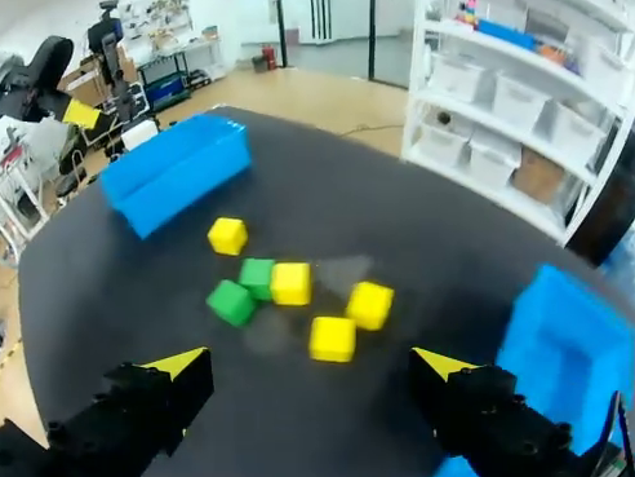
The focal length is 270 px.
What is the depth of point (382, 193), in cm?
37.0
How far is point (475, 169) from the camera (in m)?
1.252
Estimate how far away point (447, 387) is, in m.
0.077
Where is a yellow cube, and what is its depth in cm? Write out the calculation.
Pixel: (369, 304)
Endpoints: (362, 328), (376, 285)
Span in pixels = √((376 - 362)² + (328 - 285)²) = 45 px
Physical span ≈ 4.2 cm
Depth = focal length × physical span / span in pixels = 270 × 4.2 / 45 = 25.2 cm
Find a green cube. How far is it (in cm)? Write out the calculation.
Pixel: (231, 304)
Endpoints: (214, 290), (250, 315)
Span in pixels = √((250 - 214)² + (315 - 290)²) = 44 px
Physical span ≈ 4.3 cm
Depth = focal length × physical span / span in pixels = 270 × 4.3 / 44 = 26.4 cm
